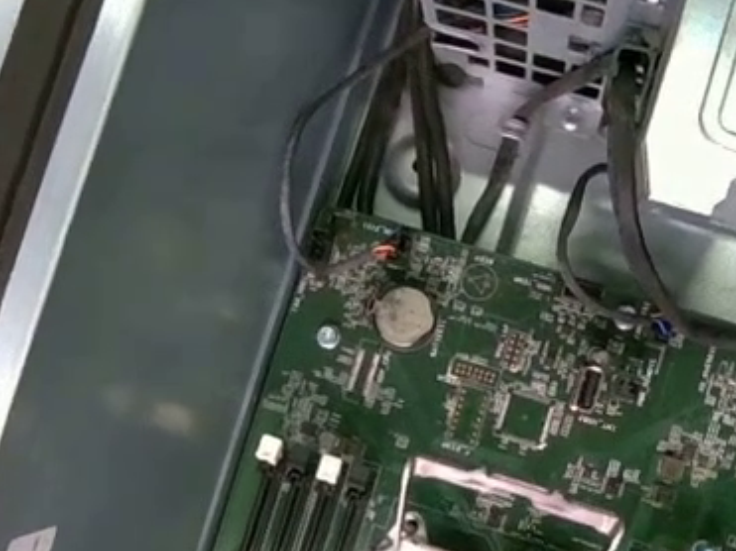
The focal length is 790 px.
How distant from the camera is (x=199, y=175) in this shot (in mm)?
193

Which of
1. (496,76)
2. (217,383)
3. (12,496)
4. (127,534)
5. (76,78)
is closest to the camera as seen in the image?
(76,78)

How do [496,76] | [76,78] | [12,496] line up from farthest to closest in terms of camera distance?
[496,76], [12,496], [76,78]

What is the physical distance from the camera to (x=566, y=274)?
9.65 inches

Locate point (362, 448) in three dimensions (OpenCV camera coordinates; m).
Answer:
(-0.002, 0.059, 0.264)

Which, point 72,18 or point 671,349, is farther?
point 671,349

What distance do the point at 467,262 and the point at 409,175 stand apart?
44mm

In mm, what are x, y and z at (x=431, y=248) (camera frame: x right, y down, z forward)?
(22, -9, 271)

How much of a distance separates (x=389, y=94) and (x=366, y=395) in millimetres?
111

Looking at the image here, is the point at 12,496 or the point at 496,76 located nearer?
the point at 12,496

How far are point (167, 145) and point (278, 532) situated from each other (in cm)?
14.3

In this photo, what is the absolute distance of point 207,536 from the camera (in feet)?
0.863

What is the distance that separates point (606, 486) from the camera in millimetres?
248

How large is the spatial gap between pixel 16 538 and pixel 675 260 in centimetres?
21.7

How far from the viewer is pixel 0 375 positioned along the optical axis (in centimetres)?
12.9

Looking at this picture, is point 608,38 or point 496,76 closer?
point 608,38

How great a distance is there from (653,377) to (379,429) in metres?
0.093

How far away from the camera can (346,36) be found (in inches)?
10.42

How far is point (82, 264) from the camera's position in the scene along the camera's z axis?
0.513 ft

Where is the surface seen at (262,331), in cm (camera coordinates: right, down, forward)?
(-3.4, 1.9, 26.8)

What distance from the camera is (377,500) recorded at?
0.261 m

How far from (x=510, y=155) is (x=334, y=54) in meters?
0.072

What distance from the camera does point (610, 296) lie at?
0.258 meters
